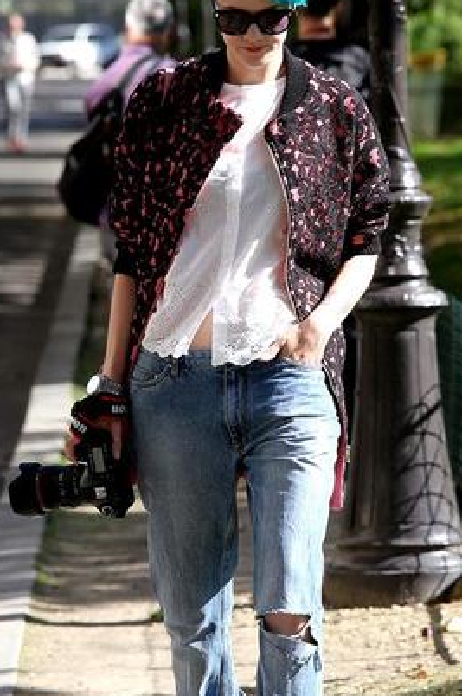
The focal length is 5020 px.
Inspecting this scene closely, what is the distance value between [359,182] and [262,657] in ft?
3.27

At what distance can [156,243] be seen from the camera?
10.1 m

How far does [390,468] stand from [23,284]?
83.8 ft

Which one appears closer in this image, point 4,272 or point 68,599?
point 68,599

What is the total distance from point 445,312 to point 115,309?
8638 mm

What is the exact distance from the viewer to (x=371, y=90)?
16494 mm

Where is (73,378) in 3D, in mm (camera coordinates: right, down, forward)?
(-873, 168, 27803)

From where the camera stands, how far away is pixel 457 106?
6722 cm

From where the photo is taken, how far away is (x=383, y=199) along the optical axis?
1039 cm

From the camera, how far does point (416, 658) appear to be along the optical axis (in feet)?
48.3

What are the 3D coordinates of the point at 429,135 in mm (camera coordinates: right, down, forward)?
(2584, -2752, 65151)

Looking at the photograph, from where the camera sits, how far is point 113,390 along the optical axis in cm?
1018

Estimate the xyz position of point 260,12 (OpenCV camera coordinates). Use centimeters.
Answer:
(6, -66, 990)

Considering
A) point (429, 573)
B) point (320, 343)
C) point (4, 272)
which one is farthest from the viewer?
point (4, 272)

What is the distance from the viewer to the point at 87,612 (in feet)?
55.8

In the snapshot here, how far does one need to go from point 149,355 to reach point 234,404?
0.24 meters

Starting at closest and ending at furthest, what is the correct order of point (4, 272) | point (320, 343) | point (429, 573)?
point (320, 343), point (429, 573), point (4, 272)

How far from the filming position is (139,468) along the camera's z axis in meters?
10.3

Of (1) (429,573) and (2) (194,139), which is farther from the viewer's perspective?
(1) (429,573)

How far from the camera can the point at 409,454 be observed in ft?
52.9

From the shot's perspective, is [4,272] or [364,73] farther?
[4,272]

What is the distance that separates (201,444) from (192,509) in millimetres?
184

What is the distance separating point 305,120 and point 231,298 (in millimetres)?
420
